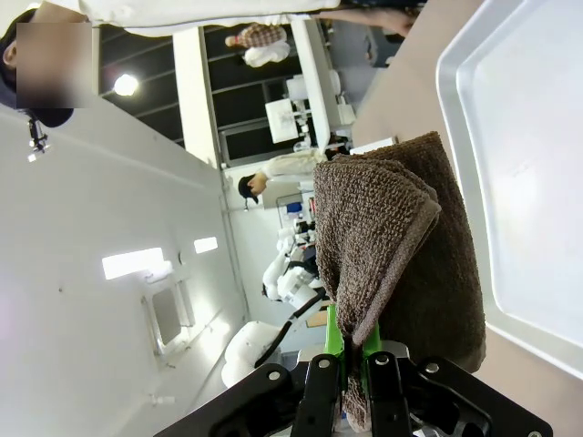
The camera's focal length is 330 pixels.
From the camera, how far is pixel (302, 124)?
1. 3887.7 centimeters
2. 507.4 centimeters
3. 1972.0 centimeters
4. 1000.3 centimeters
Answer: 2. 507.4 centimeters
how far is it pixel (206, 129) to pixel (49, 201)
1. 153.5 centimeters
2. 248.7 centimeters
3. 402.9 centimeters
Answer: 3. 402.9 centimeters
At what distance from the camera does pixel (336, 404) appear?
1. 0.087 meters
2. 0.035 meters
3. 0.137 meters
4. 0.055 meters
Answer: 1. 0.087 meters
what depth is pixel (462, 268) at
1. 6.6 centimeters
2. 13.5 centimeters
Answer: 2. 13.5 centimeters
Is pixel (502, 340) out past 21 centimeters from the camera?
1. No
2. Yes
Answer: 2. Yes
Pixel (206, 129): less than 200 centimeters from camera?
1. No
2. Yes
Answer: 1. No
